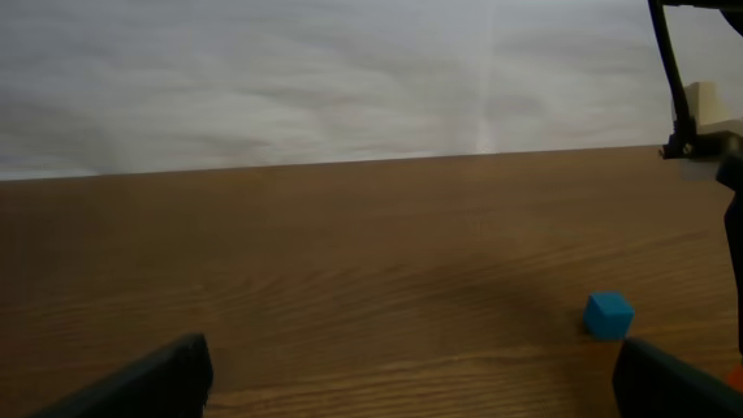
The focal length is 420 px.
| the blue cube seen at [607, 315] lateral side | right |
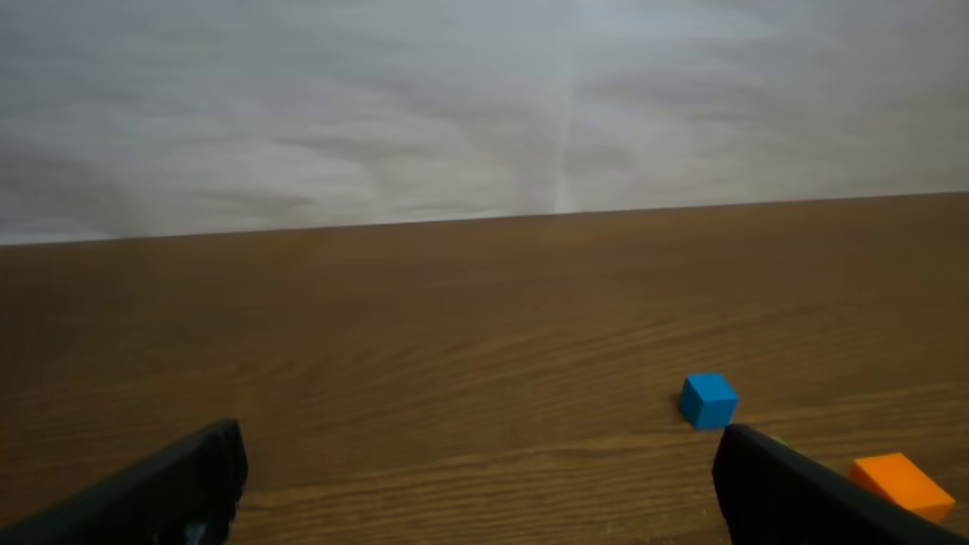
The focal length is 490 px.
| the orange cube seen at [901, 485] lateral side | right |
